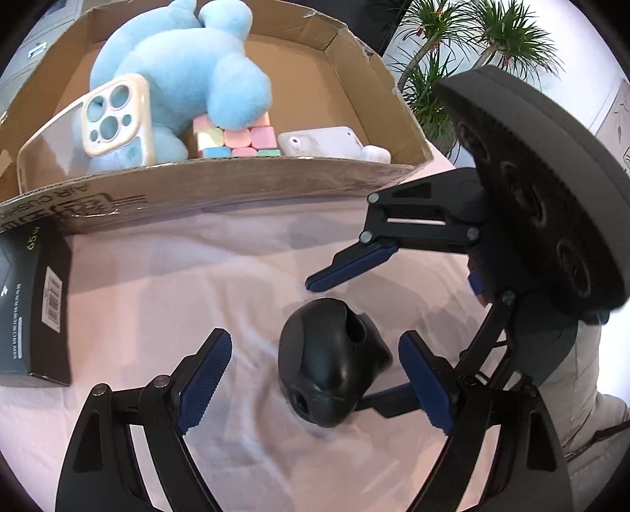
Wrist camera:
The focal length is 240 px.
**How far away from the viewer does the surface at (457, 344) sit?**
198 millimetres

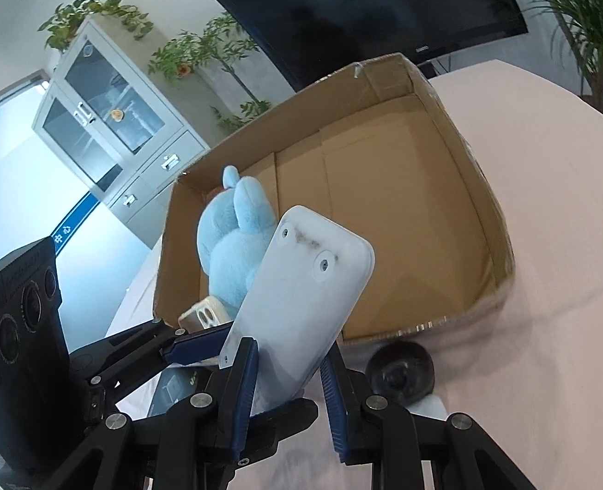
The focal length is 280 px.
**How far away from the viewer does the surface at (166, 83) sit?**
909 millimetres

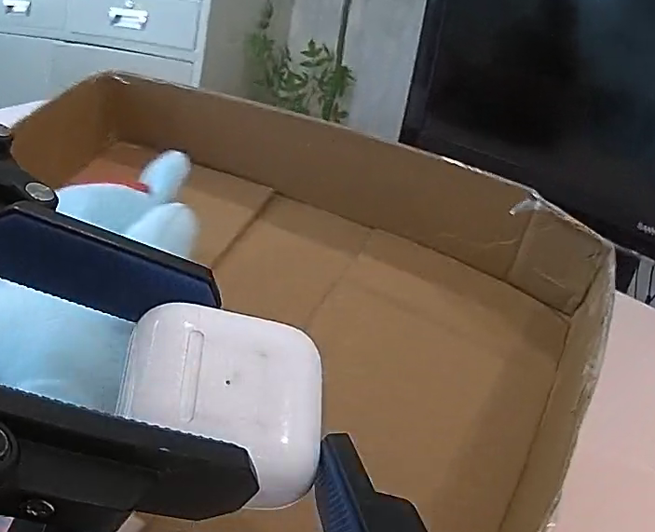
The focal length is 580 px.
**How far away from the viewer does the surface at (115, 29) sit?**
1069 millimetres

